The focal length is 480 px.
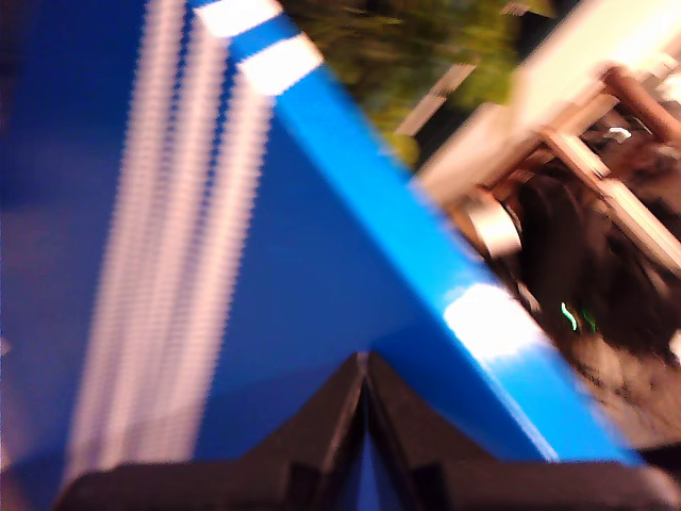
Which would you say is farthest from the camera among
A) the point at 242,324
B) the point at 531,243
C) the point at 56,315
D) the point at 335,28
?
the point at 335,28

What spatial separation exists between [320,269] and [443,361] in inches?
1.63

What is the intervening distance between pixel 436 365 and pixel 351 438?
0.03 m

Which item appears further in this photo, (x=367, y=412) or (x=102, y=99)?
(x=102, y=99)

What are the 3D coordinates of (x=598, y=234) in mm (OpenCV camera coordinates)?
(192, -24, 377)

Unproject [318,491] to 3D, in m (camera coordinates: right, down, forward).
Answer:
(-0.005, 0.034, 0.073)

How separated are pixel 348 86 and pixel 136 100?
0.56m

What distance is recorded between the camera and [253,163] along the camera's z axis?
13.8cm

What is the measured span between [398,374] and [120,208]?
0.12 meters

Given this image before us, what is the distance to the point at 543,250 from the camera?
0.38 m

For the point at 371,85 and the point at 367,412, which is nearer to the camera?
the point at 367,412

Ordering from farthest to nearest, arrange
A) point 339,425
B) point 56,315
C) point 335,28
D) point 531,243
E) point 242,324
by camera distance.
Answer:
point 335,28
point 531,243
point 56,315
point 242,324
point 339,425

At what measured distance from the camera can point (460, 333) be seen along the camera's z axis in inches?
4.51

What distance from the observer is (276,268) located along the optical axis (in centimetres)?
14.3

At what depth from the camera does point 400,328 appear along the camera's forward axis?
0.12 metres

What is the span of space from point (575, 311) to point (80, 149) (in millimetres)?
364

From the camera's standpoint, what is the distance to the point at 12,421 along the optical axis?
0.29 meters

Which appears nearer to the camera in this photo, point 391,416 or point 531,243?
point 391,416

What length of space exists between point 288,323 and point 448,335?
52 mm

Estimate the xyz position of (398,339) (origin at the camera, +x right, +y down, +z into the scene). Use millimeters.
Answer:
(12, 19, 123)

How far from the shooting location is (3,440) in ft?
0.99

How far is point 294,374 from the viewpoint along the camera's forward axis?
14.7cm

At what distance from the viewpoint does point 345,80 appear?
65.7 centimetres
